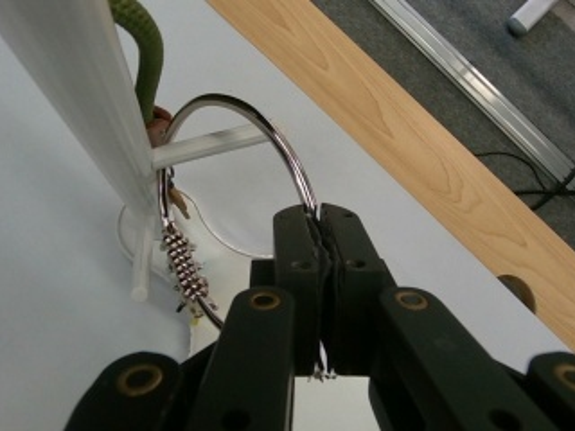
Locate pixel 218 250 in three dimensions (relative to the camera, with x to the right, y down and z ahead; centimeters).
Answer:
(-4.7, 2.4, 26.7)

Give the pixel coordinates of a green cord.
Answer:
(144, 45)

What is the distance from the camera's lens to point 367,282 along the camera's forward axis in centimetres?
8.1

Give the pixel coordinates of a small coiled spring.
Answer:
[185, 264]

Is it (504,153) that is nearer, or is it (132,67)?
(132,67)

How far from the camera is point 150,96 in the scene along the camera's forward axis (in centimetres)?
12.9

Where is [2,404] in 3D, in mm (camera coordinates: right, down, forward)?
(-172, 115, 231)

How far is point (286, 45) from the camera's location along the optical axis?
1.144 ft

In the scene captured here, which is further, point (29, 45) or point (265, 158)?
point (265, 158)

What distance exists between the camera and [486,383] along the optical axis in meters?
0.05

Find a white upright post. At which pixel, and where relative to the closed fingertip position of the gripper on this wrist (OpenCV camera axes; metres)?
[78,81], offset (-0.053, -0.036, -0.028)

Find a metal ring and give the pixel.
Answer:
(257, 135)

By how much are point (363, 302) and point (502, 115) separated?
4.142ft

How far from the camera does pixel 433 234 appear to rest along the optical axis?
313 mm

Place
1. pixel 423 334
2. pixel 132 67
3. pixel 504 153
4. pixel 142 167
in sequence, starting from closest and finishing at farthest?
pixel 423 334 → pixel 142 167 → pixel 132 67 → pixel 504 153

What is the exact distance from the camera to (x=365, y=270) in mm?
81

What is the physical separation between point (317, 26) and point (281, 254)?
329 millimetres

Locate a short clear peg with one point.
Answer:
(200, 146)

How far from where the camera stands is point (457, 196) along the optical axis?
350mm

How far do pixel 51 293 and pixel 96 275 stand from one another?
2.9 centimetres

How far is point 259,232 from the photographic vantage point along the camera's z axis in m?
0.29

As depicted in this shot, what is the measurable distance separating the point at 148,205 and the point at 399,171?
0.777ft
